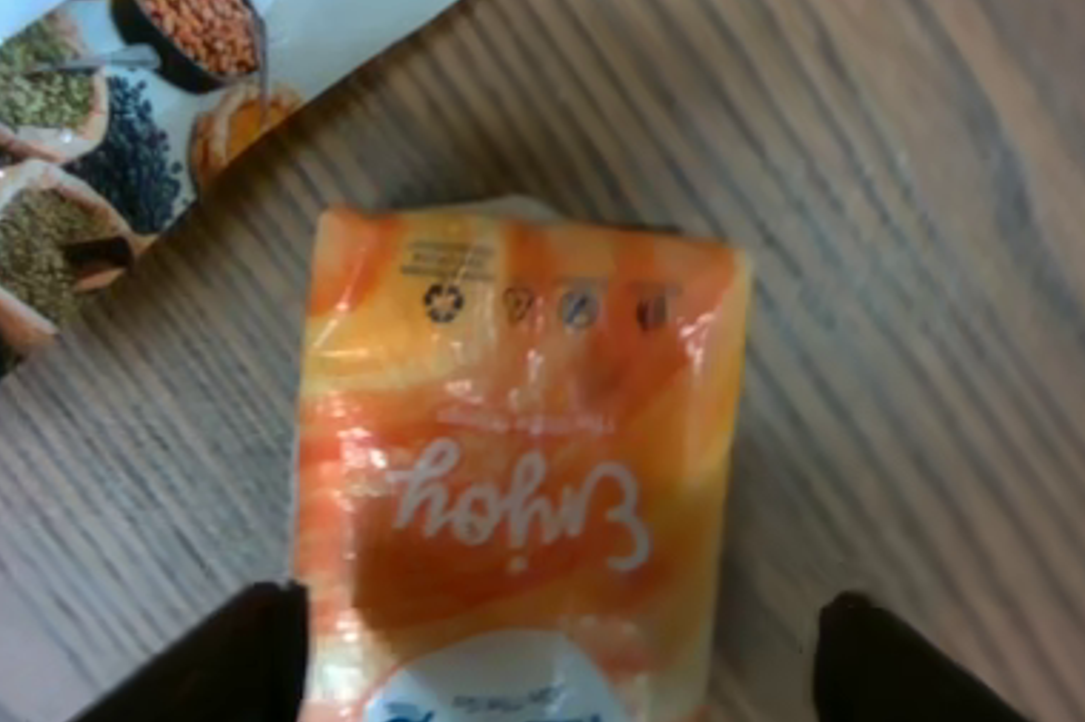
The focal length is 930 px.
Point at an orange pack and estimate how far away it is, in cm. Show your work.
Pixel: (521, 497)
Opposite edges: (296, 500), (720, 540)
Apparent size = sqrt((720 - 296)**2 + (540 - 500)**2) = 426 px
Real size ~ 5.0 cm
Depth = focal length * real size / apparent size = 930 * 5.0 / 426 = 10.9 cm
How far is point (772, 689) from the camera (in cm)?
13.6
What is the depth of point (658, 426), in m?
0.11
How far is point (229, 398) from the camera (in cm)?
13.4
